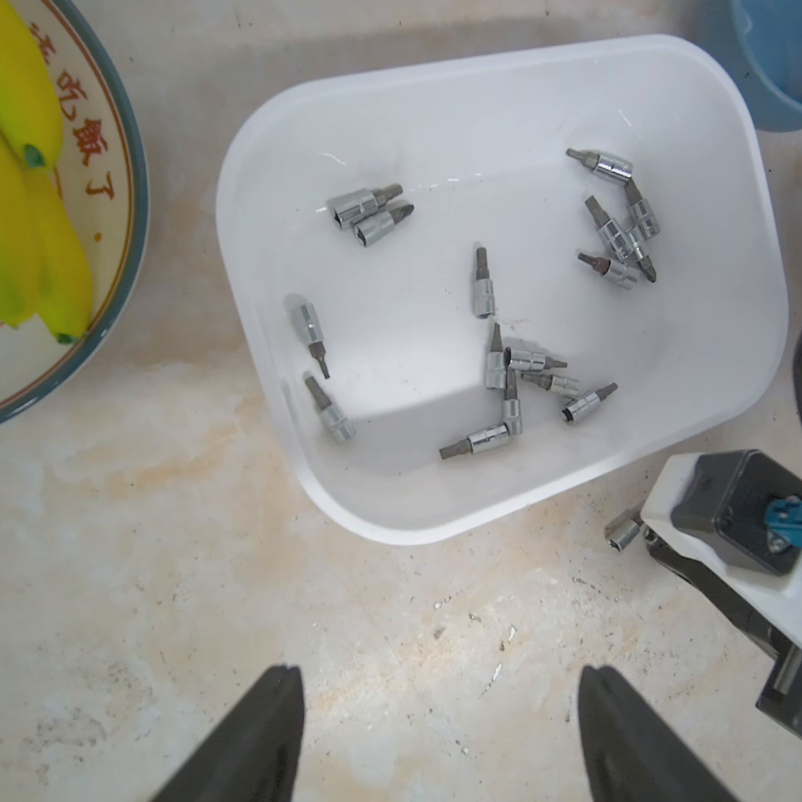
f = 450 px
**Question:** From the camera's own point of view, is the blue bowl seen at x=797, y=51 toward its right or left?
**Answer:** Right.

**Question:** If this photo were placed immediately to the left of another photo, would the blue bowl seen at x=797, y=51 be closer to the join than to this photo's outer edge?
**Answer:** Yes.

